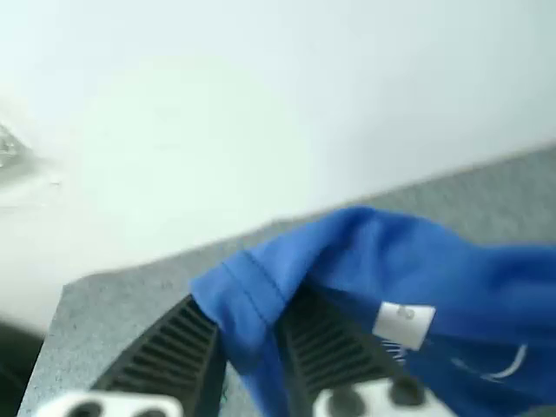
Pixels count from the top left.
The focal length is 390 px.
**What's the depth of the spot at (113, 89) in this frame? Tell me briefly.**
Close to 417 mm.

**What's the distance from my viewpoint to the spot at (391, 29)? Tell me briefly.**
Close to 396 mm.

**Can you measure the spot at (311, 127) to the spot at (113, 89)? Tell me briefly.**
Close to 223 mm.

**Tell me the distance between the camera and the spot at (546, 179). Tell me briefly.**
The spot at (546, 179) sits about 485 mm away.

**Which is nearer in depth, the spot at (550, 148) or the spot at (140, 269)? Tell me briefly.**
The spot at (550, 148), by the look of it.

